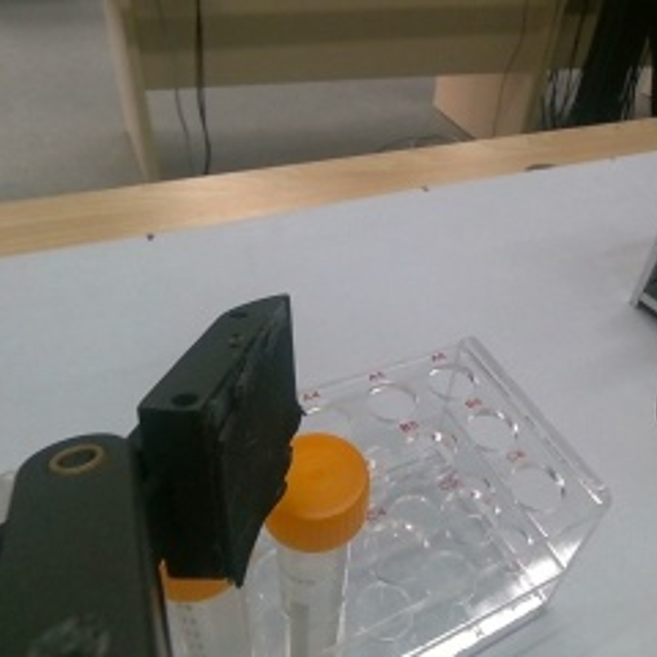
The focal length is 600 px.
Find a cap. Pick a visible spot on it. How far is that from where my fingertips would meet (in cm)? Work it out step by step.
Where the fingertips would meet: pixel (471, 339), depth ≈ 11.2 cm
Cap: pixel (316, 518), depth ≈ 10.9 cm
Forward = object depth − fingertip depth = 10.9 − 11.2 = -0.3 cm
Right of the fingertips ≈ -2.9 cm
Down from the fingertips ≈ 3.3 cm
Total distance = √(forward² + right² + down²) = √((-0.3)² + (-2.9)² + 3.3²) = 4.4 cm
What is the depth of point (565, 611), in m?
0.223
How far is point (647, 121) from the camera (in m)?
0.676
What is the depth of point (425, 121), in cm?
226.9
